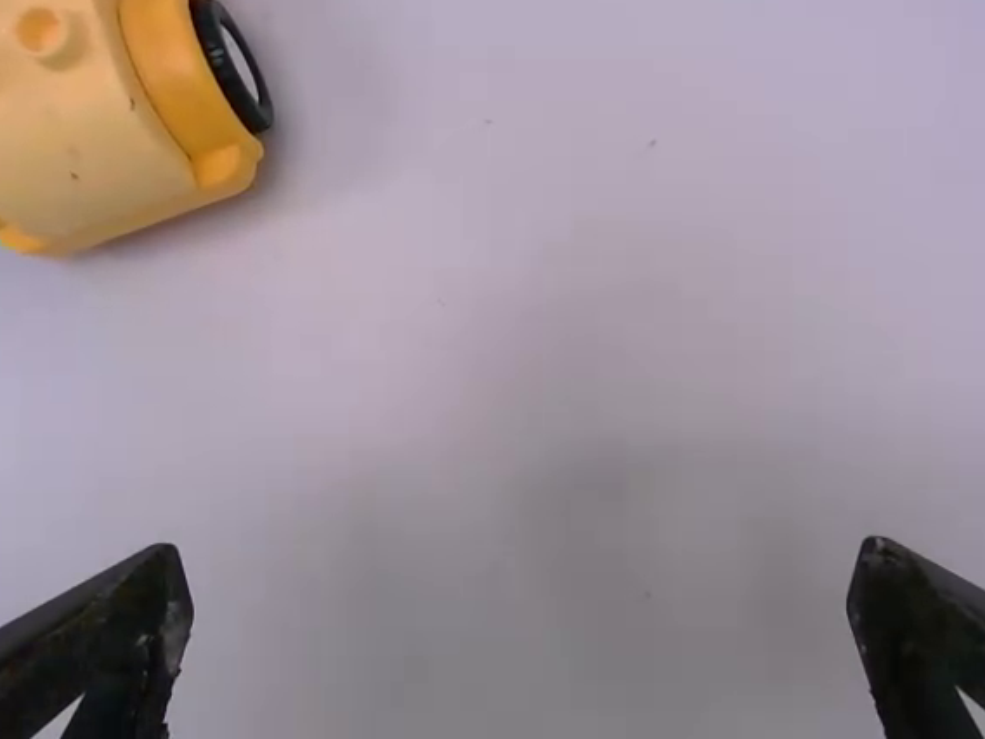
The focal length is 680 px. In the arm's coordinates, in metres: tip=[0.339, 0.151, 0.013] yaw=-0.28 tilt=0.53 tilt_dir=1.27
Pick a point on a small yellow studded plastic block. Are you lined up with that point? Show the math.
Small yellow studded plastic block: pixel (104, 130)
Where the gripper would land: (520, 510)
Offset right in the image ≈ -0.070 m
Offset up in the image ≈ 0.071 m
Image right, in the arm's axes = (cos(yaw), sin(yaw)) = (cos(-0.28), sin(-0.28)) = (0.961, -0.276)
Image up, in the arm's axes = (-sin(yaw), cos(yaw)) = (0.276, 0.961)
Move = offset right × image right + offset up × image up = -0.070 × (0.961, -0.276) + 0.071 × (0.276, 0.961) = (-0.048, 0.088) m
Target = tip + move = (0.339, 0.151) + (-0.048, 0.088) = (0.291, 0.239) m
Distance to move = √((-0.048)² + 0.088²) = 0.100 m
Lined up (within 0.02 m)? 0.100 ≥ 0.02, so no
